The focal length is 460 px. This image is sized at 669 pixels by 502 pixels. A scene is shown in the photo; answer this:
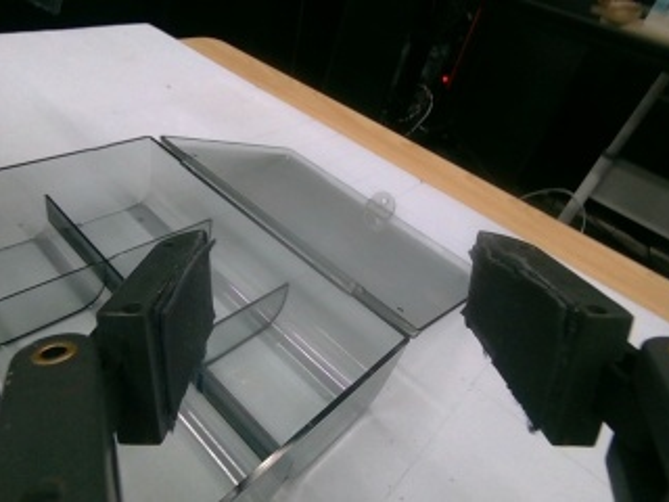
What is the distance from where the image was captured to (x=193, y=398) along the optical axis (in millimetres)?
181

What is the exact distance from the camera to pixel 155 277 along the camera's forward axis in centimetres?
7.6

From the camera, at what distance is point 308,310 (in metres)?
0.212

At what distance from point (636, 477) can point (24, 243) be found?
258 mm

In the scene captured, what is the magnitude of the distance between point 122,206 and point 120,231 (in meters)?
0.020

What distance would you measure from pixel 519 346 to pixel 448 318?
17.3 cm

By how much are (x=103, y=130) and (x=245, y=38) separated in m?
1.136

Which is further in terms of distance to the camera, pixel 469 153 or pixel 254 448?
pixel 469 153

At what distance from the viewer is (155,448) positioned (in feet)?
0.537

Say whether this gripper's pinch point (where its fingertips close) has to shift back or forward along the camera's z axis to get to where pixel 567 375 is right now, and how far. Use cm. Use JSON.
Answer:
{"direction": "back", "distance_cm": 3.7}

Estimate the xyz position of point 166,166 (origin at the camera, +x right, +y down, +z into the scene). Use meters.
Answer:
(-0.093, -0.047, 0.246)

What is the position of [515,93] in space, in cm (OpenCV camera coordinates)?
(61.5, -54.0, 159.3)

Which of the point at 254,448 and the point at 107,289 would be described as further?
the point at 107,289

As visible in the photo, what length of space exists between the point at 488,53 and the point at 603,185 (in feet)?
2.136

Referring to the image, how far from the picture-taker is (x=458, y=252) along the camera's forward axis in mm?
310

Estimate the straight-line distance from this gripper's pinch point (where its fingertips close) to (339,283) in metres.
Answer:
0.080

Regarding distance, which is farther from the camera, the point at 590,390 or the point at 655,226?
the point at 655,226

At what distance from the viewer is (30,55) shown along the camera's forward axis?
394 mm

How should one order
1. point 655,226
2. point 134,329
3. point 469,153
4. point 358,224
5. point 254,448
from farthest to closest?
point 469,153 > point 655,226 > point 358,224 > point 254,448 > point 134,329

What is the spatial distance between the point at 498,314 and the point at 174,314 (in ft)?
0.206

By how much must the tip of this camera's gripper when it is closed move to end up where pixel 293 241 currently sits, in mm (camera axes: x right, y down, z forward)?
(-20, -11, 93)

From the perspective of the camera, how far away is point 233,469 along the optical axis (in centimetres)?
16.5

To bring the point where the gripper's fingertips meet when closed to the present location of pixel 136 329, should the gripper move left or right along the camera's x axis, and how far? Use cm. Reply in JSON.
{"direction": "left", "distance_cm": 3.0}

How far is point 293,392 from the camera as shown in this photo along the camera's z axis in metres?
0.196

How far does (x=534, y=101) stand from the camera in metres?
1.512

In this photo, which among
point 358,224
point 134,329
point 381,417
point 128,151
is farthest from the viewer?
point 358,224

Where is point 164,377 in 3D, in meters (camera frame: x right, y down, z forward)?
(-0.027, 0.020, 0.070)
